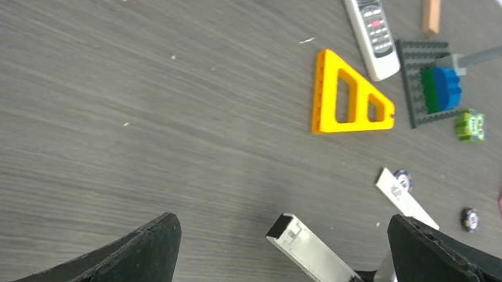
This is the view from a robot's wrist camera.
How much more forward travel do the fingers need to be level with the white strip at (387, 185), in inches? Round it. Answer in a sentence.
The white strip at (387, 185) lies ahead of the gripper tips, along the gripper axis, by 8 in.
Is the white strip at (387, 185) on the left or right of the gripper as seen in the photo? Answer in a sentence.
The side of the gripper that the white strip at (387, 185) is on is the right.
